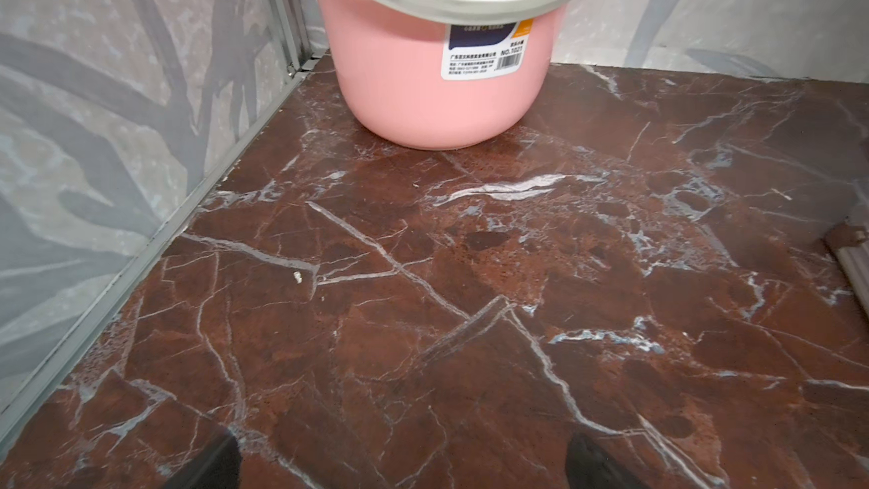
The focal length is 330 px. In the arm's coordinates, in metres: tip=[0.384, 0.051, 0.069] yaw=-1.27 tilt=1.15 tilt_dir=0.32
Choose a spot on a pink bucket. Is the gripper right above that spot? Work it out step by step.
Pink bucket: at (441, 71)
Spot straight below the gripper: (408, 486)
Error right in the picture: about 0.027 m
Error up in the picture: about 0.191 m
Picture right, in the arm's axes = (cos(yaw), sin(yaw)) = (cos(-1.27), sin(-1.27)) = (0.296, -0.955)
Picture up, in the arm's axes = (-sin(yaw), cos(yaw)) = (0.955, 0.296)
Move = error right * picture right + error up * picture up = 0.027 * (0.296, -0.955) + 0.191 * (0.955, 0.296) = (0.190, 0.031) m
New position = tip + move = (0.384, 0.051) + (0.190, 0.031) = (0.574, 0.082) m
Distance to move = sqrt(0.190^2 + 0.031^2) = 0.193 m
Lined up (within 0.02 m)? 0.193 >= 0.02, so no
